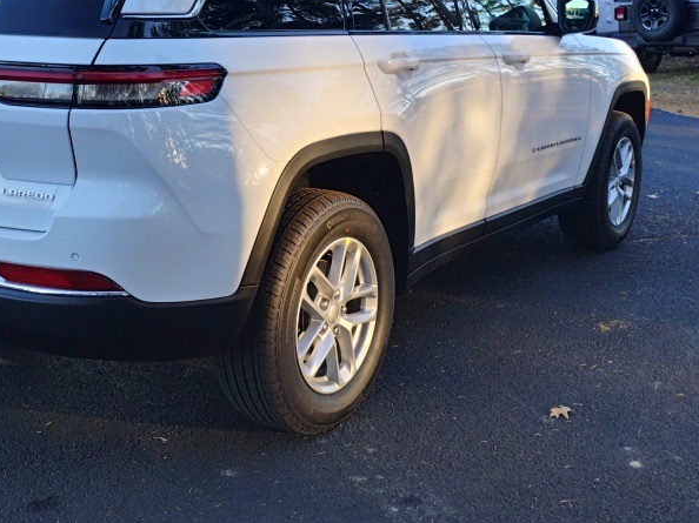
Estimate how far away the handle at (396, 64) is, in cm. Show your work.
Edges: (378, 67), (420, 60)
Real size: about 14.4 cm
Size in pixels = sqrt((420 - 378)^2 + (67 - 60)^2) = 43 px
Focal length: about 980 px
Distance from the camera = focal length * real size / size in pixels = 980 * 14.4 / 43 = 328.2 cm
